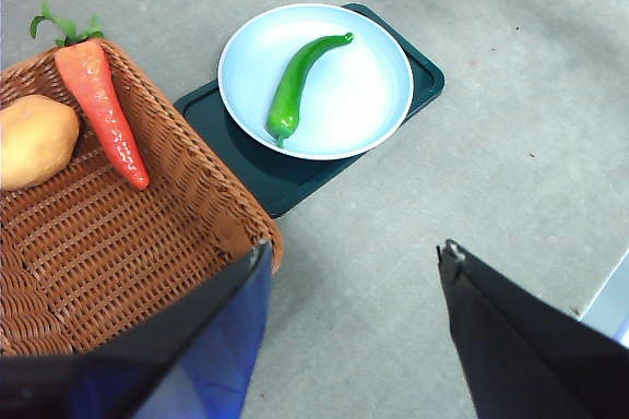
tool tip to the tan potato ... 14.8 inches
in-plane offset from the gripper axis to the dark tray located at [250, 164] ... 4.1 inches to the left and 4.1 inches down
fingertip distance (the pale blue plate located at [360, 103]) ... 16.3 inches
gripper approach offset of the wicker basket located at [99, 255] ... 9.7 inches
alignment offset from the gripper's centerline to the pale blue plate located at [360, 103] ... 0.1 inches to the right and 2.4 inches down
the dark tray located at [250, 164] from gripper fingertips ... 14.4 inches
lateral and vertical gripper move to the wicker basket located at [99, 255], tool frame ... 8.5 inches to the left and 5.9 inches down
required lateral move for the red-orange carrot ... left
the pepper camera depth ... 20.2 inches
